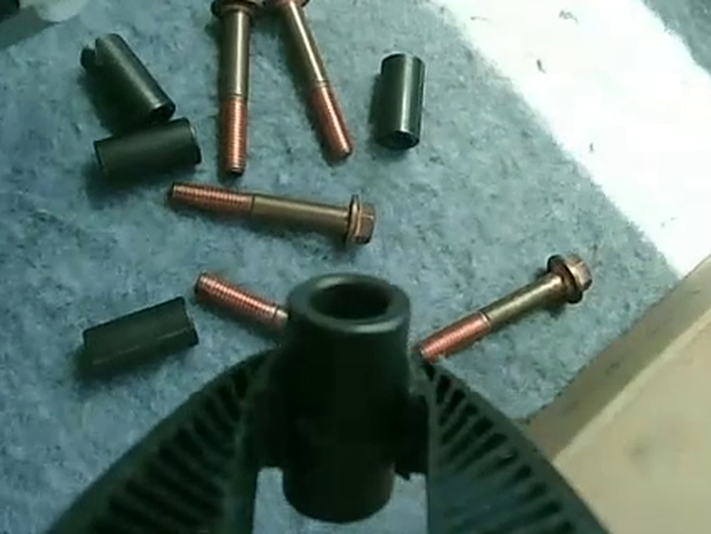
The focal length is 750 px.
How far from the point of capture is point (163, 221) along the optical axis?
277 millimetres

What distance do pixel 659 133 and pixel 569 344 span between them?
0.109 m

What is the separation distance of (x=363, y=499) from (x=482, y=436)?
0.025m

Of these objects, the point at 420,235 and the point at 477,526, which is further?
the point at 420,235

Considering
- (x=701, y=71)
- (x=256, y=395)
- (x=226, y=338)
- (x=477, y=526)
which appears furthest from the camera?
(x=701, y=71)

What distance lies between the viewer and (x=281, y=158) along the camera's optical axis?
0.958 feet

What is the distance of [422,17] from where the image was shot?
320mm

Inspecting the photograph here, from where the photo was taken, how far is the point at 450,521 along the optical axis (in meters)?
0.089

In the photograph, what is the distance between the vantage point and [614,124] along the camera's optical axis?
32.7cm

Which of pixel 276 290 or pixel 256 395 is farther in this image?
pixel 276 290

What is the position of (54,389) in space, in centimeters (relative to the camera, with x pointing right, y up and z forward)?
(-9.9, -4.0, 25.6)

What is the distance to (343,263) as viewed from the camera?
28.7cm

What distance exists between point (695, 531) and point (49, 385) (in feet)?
0.791

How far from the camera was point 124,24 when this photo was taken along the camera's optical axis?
29.1 centimetres

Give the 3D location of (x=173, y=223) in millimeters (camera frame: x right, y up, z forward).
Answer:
(-66, 16, 277)

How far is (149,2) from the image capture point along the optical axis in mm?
295

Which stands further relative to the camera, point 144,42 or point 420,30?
point 420,30

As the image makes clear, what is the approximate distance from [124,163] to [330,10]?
110 mm

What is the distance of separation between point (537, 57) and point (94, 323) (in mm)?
213

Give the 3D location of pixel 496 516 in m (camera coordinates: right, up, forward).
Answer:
(0.016, -0.029, 0.089)

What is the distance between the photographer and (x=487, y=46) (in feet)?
1.061

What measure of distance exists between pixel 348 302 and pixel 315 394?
1.7 centimetres

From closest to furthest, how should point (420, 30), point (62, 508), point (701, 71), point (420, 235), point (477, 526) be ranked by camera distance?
point (477, 526) → point (62, 508) → point (420, 235) → point (420, 30) → point (701, 71)
